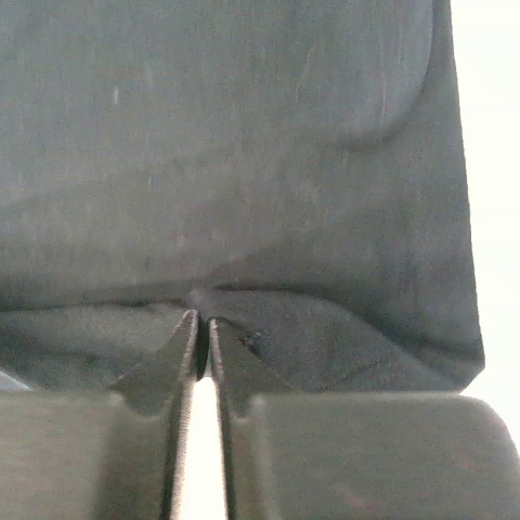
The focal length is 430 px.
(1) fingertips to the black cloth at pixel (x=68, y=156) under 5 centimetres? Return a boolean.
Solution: false
